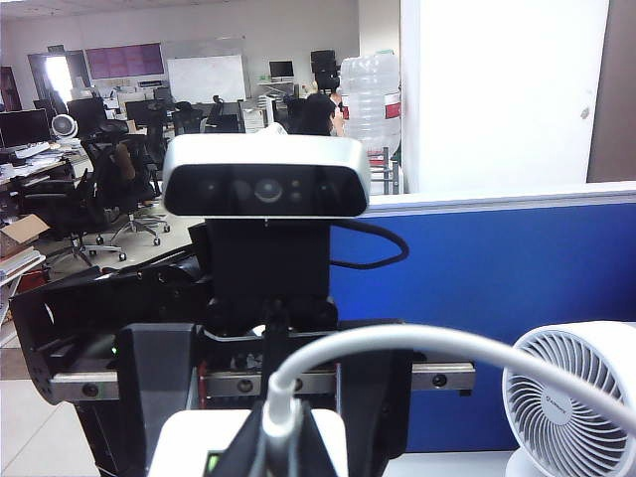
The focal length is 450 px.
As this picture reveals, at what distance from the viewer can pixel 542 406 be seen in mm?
585

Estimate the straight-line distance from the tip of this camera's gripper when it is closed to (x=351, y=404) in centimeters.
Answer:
10.5

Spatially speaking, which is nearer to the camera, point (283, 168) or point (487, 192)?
point (283, 168)

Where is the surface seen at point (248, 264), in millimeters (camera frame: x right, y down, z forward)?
(-34, 13, 204)

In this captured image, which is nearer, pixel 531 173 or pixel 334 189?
pixel 334 189

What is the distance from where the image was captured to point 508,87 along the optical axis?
1518mm

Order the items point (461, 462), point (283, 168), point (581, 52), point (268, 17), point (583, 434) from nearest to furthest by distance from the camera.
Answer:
point (283, 168) → point (583, 434) → point (461, 462) → point (581, 52) → point (268, 17)

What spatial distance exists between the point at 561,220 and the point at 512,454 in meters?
0.414

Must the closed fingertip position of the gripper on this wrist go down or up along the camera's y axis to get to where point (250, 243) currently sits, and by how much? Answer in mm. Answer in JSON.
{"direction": "up", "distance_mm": 34}

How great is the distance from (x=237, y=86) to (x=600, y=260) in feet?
18.772

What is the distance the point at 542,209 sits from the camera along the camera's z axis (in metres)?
0.581

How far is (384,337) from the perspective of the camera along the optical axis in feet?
0.335

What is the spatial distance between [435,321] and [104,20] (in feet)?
21.556

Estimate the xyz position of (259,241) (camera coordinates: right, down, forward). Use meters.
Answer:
(-0.028, 0.002, 0.199)

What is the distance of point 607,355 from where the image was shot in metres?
0.500

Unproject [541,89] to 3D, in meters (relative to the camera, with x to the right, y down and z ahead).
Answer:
(0.724, -0.490, 1.513)

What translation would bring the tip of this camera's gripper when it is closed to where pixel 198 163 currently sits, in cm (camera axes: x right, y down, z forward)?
(-3.7, -6.4, 7.0)

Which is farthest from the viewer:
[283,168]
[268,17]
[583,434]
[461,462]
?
[268,17]

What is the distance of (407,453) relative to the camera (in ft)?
2.528

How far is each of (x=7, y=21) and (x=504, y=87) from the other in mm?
6758

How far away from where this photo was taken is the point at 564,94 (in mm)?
1515

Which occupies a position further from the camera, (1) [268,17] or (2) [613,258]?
(1) [268,17]

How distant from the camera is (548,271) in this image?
2.021 feet

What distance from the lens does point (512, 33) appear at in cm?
145.4

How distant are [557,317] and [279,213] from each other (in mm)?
597

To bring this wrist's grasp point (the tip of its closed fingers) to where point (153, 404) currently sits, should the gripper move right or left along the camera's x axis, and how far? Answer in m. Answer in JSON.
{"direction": "left", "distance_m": 0.065}

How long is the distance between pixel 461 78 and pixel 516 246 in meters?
1.082
